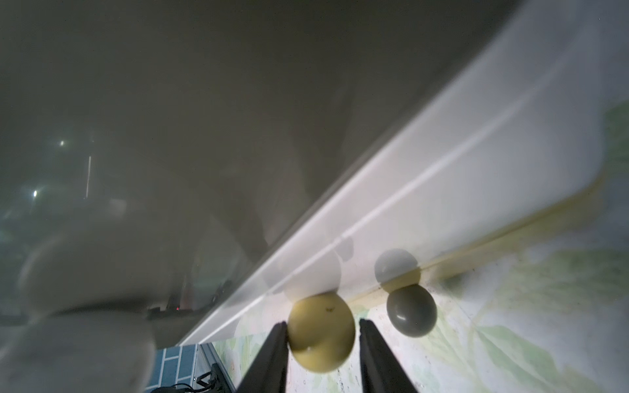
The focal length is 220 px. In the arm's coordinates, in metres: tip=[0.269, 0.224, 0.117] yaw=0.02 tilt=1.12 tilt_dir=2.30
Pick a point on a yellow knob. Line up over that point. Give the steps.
Yellow knob: at (321, 332)
Going straight down, the gripper lands at: (399, 316)
Error right in the picture ~ 0.011 m (as if seen from straight overhead; perspective puts the point's pixel left of the landing spot)
Error up in the picture ~ 0.002 m
Picture right, in the arm's axes = (cos(yaw), sin(yaw)) = (cos(0.02), sin(0.02)) = (1.000, 0.020)
Picture up, in the arm's axes = (-sin(yaw), cos(yaw)) = (-0.020, 1.000)
Move = error right * picture right + error up * picture up = 0.011 * (1.000, 0.020) + 0.002 * (-0.020, 1.000) = (0.011, 0.002) m
Target = tip + move = (0.269, 0.224) + (0.011, 0.002) = (0.280, 0.226) m
Distance to move = sqrt(0.011**2 + 0.002**2) = 0.011 m
Lined up to begin with (within 0.02 m)? 0.011 < 0.02, so yes
